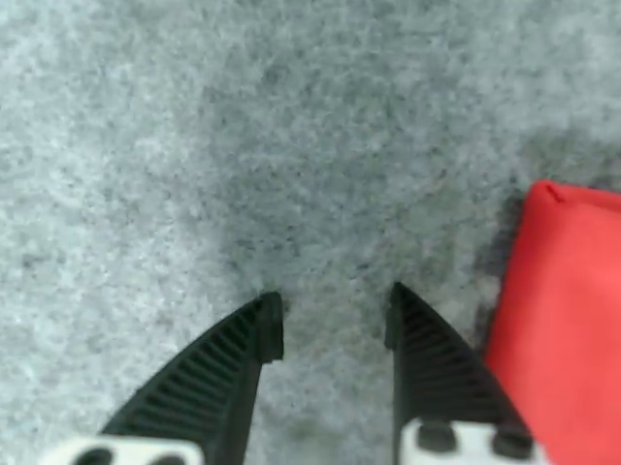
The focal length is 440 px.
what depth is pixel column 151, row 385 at 9.0 centimeters.
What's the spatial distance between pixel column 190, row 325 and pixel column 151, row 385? 3.3 centimeters.
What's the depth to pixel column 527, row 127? 10.8 centimeters.
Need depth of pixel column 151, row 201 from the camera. 11.1 centimeters.
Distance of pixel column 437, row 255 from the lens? 11.8 centimeters.
